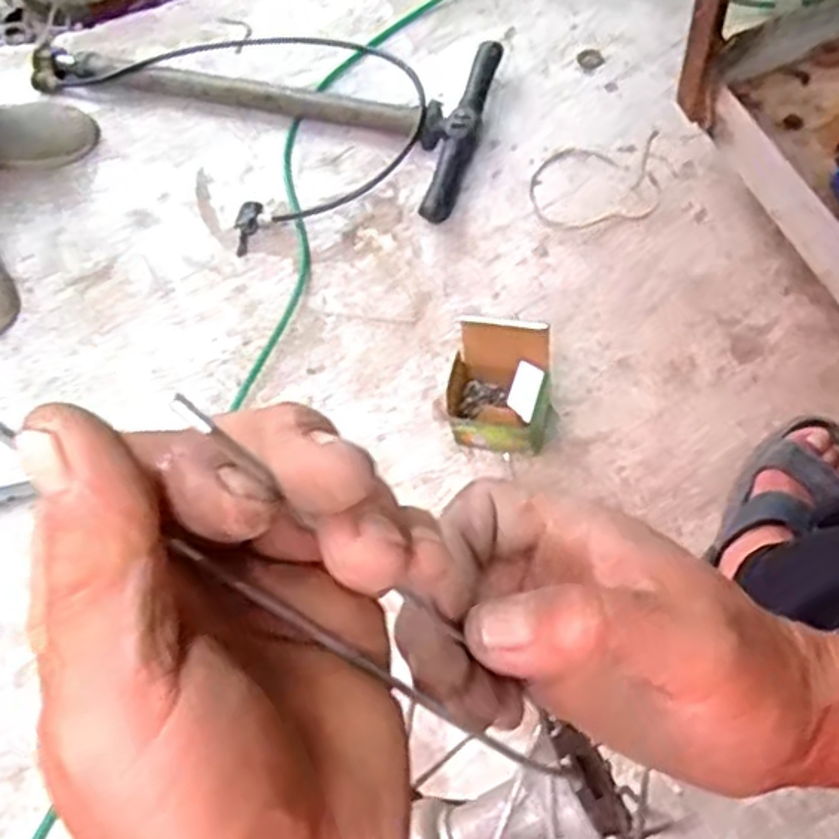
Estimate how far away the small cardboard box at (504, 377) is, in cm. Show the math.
Edges: (499, 319), (499, 453)
Actual span ≈ 12.7 cm
Span in pixels = 453 - 319 = 134 px
Focal length ≈ 870 px
Depth = focal length * actual span / span in pixels = 870 * 12.7 / 134 = 82.5 cm
